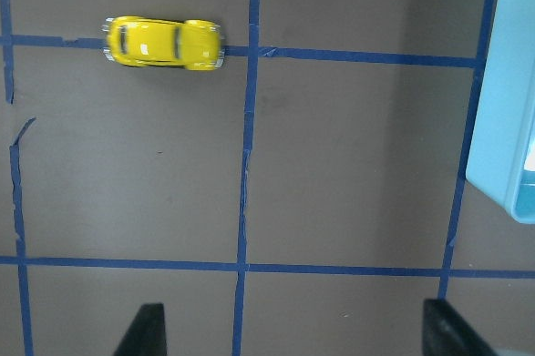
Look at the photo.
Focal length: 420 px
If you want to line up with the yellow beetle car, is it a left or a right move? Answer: left
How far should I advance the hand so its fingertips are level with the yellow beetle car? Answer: 10.0 inches
